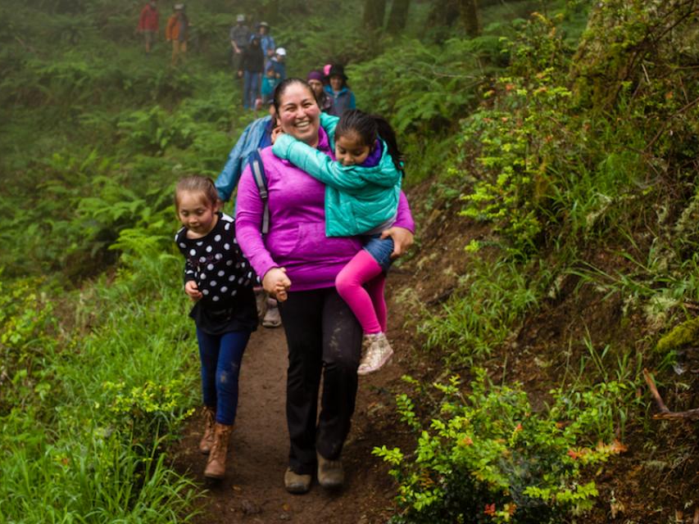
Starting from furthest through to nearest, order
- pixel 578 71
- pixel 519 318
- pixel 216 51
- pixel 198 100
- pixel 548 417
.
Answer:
1. pixel 216 51
2. pixel 198 100
3. pixel 578 71
4. pixel 519 318
5. pixel 548 417

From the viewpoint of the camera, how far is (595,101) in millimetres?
5725

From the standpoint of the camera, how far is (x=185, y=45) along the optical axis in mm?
20271

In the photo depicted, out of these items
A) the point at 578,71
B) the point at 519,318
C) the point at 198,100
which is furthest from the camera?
the point at 198,100

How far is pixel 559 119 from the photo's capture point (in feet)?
18.8

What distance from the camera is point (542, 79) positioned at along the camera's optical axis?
254 inches

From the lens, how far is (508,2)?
12668 millimetres

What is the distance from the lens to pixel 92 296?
296 inches

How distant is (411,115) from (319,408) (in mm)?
5120

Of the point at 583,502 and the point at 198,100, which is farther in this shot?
the point at 198,100

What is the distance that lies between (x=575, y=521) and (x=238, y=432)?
2.37 metres

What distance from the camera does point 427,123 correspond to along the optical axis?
949 cm

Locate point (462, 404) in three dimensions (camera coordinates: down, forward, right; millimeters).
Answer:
(898, 4471, 704)

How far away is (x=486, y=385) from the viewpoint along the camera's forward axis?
185 inches

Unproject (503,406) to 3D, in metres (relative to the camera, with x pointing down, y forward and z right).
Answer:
(0.74, 3.66, 0.78)

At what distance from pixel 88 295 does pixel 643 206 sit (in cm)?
570

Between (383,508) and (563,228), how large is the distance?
2.48 m

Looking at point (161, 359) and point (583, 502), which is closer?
point (583, 502)

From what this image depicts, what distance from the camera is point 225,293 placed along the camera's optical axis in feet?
13.3

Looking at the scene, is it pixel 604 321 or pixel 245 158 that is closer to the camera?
pixel 604 321

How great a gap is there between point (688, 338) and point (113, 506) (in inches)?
124

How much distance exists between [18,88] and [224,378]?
17.2 meters

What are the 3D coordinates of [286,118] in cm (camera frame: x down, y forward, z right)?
(-77, 375, -34)
